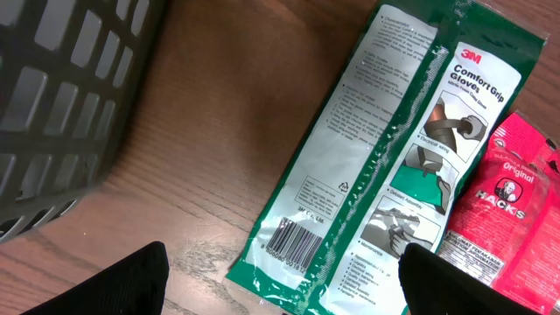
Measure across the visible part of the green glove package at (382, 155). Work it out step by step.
Physical size ~ 12.6 cm
Edges: (316, 120), (456, 195)
Apparent size = sqrt((456 - 316)**2 + (195 - 120)**2) = 159 px
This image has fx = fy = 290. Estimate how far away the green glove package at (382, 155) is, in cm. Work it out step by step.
Distance = focal length * physical size / apparent size = 290 * 12.6 / 159 = 23.0 cm
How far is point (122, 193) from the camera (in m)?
0.230
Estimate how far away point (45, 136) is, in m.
0.137
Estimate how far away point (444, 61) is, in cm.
22.2
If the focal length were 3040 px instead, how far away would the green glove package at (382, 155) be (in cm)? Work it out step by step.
Distance = focal length * physical size / apparent size = 3040 * 12.6 / 159 = 240.9 cm
